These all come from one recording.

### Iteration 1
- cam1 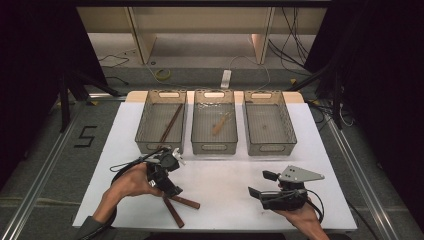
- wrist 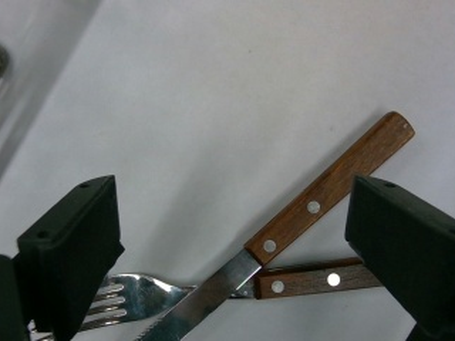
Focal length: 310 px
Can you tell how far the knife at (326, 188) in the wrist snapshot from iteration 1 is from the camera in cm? Approx. 14.9 centimetres.

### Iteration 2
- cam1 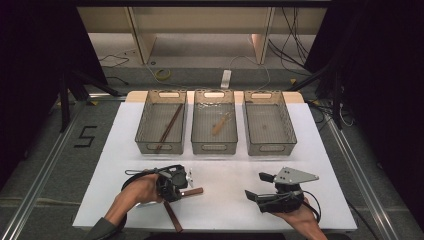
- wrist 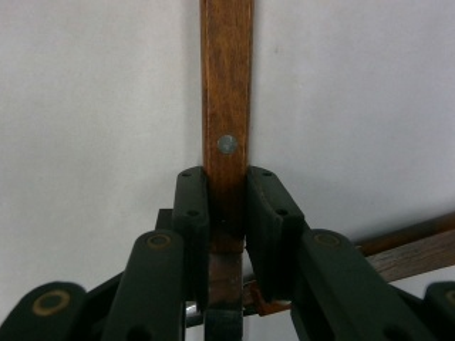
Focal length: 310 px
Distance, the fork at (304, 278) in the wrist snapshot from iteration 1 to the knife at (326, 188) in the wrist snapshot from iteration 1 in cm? Approx. 4.5 centimetres.
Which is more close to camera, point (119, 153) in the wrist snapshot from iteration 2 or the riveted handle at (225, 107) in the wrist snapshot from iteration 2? The riveted handle at (225, 107) in the wrist snapshot from iteration 2.
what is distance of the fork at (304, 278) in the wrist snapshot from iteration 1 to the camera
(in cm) Approx. 14.9 centimetres.
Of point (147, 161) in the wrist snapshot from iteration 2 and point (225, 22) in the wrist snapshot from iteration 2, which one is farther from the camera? Point (147, 161) in the wrist snapshot from iteration 2.
